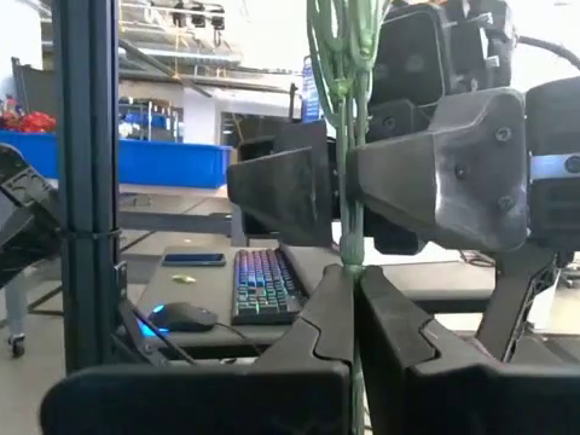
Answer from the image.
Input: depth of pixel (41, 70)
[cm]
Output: Pixel (41, 70) sits about 339.6 cm away.
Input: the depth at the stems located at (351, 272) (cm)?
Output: It's 9.9 cm away.
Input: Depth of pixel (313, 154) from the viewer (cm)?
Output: Its depth is about 15.6 cm.
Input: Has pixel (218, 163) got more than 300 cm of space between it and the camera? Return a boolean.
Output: false
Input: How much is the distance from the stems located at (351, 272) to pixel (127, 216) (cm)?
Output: 270.9 cm or so.
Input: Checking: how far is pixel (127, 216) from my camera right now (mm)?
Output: 2593 mm or so.
